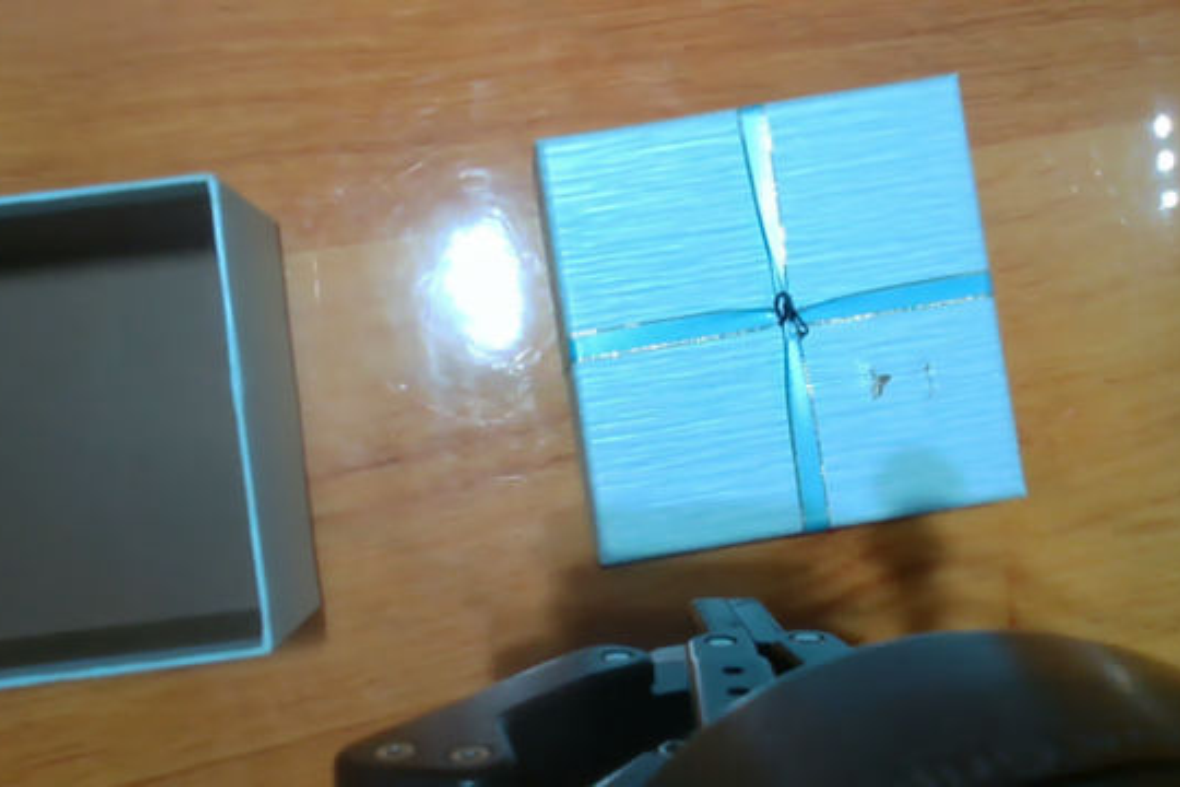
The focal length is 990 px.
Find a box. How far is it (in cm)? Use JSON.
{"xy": [79, 506], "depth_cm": 36.6}
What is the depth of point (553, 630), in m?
0.375
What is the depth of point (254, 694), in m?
0.370
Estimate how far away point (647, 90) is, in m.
0.379
